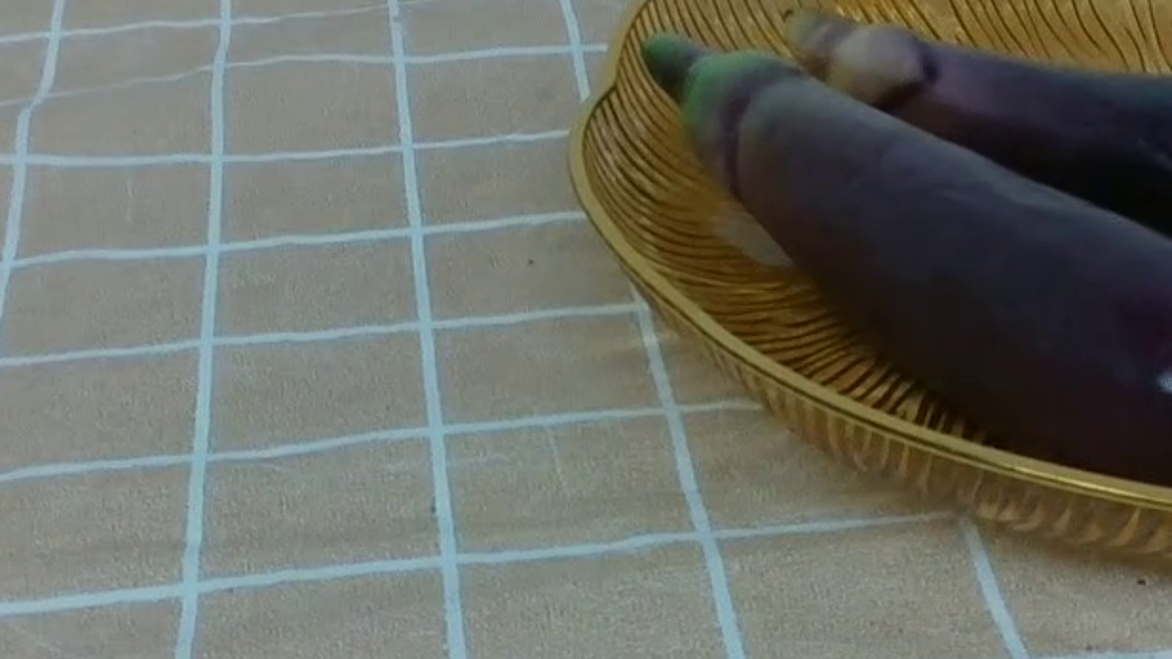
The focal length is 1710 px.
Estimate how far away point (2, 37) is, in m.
0.487
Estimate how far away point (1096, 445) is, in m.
0.284
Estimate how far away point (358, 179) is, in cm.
41.5
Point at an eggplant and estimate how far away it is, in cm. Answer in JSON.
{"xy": [1074, 325], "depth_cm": 28.6}
